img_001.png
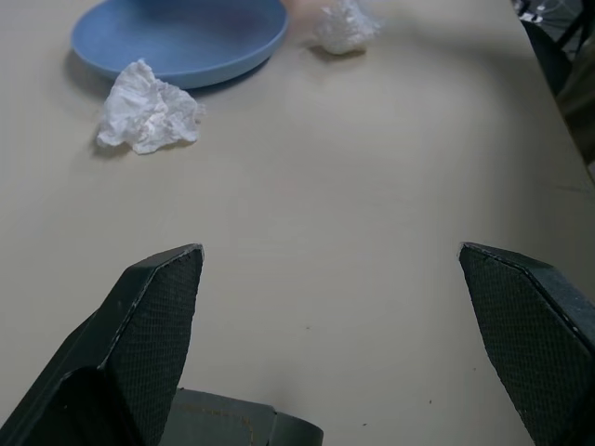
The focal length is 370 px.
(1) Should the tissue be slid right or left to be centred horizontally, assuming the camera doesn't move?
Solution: Right.
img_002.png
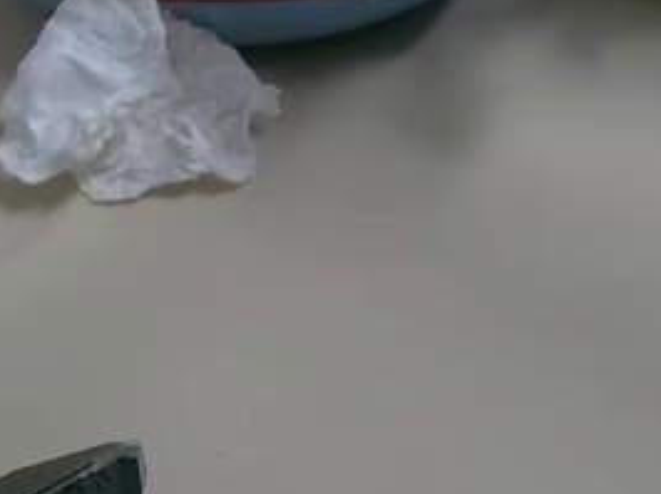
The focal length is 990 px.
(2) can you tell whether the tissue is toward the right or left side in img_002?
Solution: Left.
